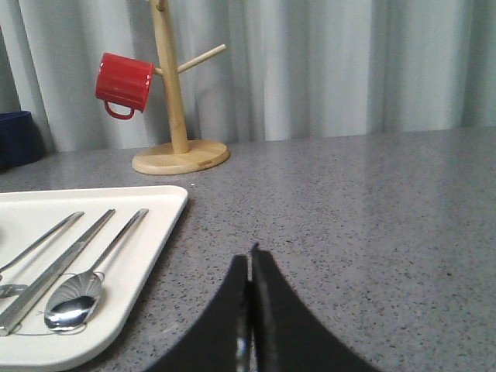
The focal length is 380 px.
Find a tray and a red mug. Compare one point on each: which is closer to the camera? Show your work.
Tray: pixel (28, 213), depth ≈ 44.1 cm
Red mug: pixel (125, 77), depth ≈ 50.9 cm
Comparison: 44.1 < 50.9
Closer to the camera: tray
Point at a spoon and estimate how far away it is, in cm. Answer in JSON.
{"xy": [73, 302], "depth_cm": 26.9}
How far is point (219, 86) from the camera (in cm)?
64.6
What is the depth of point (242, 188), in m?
0.468
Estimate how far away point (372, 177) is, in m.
0.472
